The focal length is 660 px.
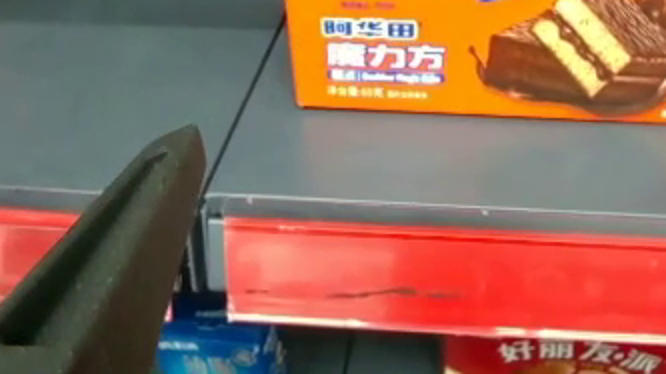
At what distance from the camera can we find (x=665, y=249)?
25.4 centimetres

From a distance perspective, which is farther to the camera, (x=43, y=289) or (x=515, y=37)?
(x=515, y=37)

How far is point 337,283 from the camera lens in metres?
0.288

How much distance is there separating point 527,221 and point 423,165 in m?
0.055

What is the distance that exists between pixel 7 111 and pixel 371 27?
7.47 inches

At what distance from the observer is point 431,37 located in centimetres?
30.9

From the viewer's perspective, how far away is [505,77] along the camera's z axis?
1.030 ft

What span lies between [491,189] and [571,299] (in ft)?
0.191

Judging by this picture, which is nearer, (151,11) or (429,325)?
(429,325)

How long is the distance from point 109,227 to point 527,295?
8.40 inches

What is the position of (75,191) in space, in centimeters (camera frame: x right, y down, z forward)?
(-10.9, 0.1, 29.5)

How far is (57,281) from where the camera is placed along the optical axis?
88 mm

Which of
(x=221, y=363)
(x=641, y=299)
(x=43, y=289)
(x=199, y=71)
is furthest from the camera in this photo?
(x=221, y=363)

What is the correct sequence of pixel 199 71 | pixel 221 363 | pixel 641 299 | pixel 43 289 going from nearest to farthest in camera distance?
1. pixel 43 289
2. pixel 641 299
3. pixel 199 71
4. pixel 221 363

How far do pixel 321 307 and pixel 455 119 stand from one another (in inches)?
4.55

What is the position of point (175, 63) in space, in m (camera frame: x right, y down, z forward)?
(-0.088, -0.070, 0.381)

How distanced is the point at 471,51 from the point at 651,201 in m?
0.109

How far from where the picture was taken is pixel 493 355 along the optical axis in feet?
2.152

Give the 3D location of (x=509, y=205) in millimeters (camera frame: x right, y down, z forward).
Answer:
(75, 8, 272)

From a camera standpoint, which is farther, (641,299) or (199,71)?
(199,71)

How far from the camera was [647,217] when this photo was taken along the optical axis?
0.260m

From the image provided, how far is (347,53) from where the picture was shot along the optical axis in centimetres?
32.0

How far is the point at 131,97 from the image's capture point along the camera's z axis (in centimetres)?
35.5
